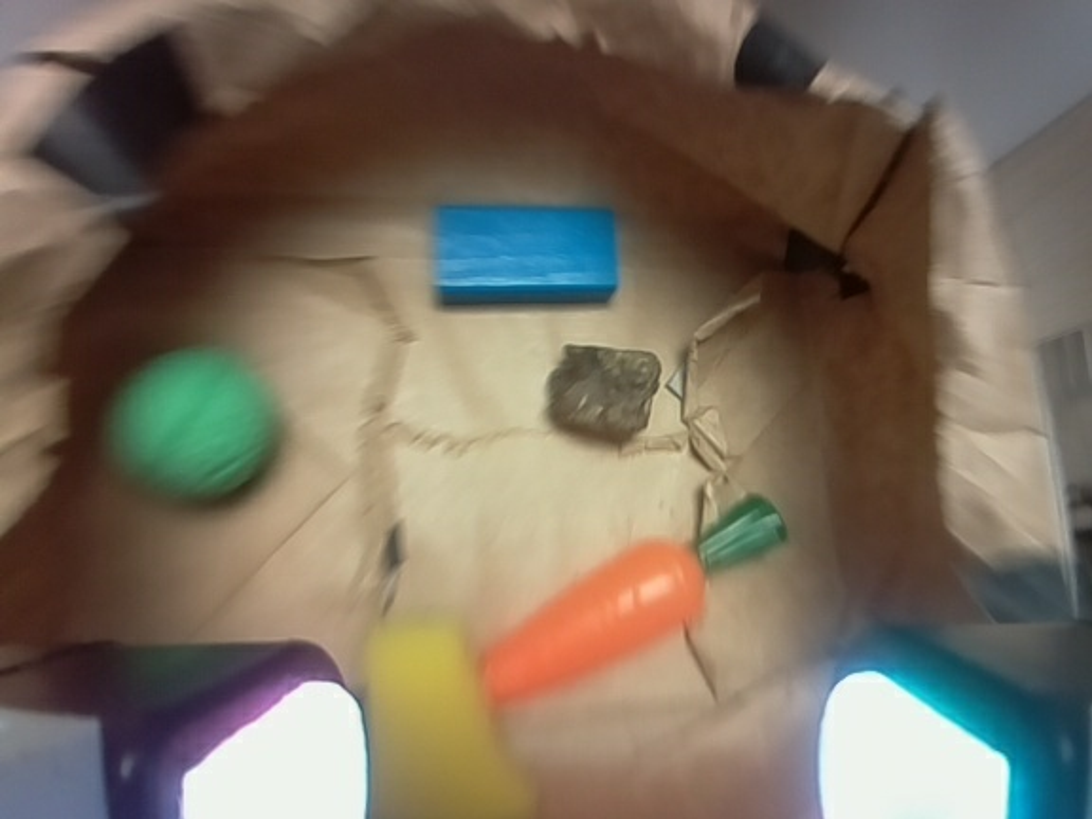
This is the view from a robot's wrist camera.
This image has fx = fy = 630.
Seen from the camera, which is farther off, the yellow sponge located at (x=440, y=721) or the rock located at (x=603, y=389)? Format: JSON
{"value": "rock"}
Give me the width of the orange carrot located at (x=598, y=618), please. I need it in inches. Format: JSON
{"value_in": 1.1}
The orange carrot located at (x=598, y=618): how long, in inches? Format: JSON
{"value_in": 3.1}
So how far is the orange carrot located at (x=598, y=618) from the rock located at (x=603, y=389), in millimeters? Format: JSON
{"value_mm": 72}
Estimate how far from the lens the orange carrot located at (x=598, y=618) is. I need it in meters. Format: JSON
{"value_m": 0.192}
